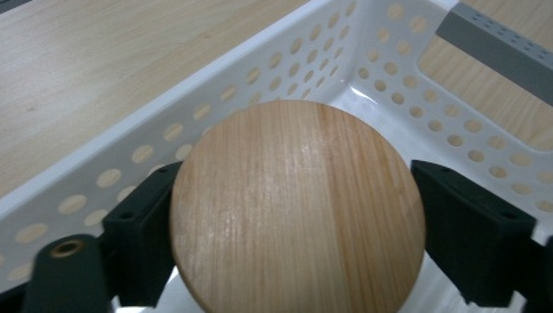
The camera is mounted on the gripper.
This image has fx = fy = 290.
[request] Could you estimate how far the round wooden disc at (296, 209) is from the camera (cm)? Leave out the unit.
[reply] 6.6
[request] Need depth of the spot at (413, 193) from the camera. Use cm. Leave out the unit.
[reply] 6.9
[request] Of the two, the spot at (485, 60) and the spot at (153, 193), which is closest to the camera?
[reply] spot at (153, 193)
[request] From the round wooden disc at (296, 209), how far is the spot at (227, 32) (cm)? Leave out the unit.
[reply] 19.6
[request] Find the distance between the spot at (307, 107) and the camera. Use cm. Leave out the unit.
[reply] 8.0
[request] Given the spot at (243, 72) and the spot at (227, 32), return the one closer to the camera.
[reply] spot at (243, 72)
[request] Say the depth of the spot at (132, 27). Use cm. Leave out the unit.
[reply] 22.0
